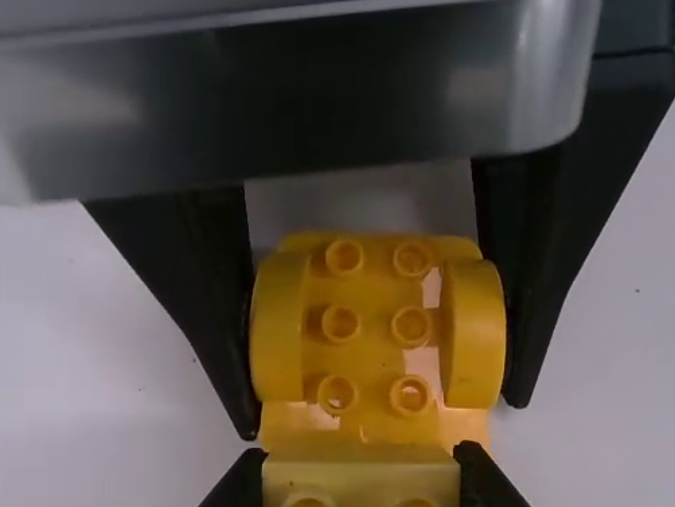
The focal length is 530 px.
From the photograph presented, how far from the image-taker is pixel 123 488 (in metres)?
0.134

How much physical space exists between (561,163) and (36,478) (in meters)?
0.146

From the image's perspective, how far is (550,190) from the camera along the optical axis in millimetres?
93

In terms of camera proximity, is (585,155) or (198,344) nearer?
(585,155)

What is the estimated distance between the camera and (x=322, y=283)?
0.121 meters

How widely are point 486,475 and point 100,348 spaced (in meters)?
0.114

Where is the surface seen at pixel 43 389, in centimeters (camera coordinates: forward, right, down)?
(14.4, -8.0, 3.7)

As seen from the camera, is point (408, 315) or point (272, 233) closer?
point (408, 315)

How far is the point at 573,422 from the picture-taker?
13.4 cm

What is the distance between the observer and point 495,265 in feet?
0.396

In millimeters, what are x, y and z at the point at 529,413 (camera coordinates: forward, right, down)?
(135, 51, 43)

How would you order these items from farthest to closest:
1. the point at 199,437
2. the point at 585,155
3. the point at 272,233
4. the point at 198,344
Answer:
the point at 272,233, the point at 199,437, the point at 198,344, the point at 585,155

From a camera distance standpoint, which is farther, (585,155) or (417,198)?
(417,198)

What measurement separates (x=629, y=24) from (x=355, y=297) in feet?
0.237

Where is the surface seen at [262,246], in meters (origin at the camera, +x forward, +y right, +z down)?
(0.156, -0.022, -0.002)

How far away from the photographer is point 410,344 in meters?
0.113

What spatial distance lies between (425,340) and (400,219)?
5.3cm

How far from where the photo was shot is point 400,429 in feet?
0.357

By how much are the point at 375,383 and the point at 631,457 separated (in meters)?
0.075

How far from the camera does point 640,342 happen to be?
141 millimetres

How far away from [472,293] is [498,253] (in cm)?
1.9

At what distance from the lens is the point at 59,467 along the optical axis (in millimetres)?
136

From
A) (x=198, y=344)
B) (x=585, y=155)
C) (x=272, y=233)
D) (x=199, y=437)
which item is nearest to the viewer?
(x=585, y=155)
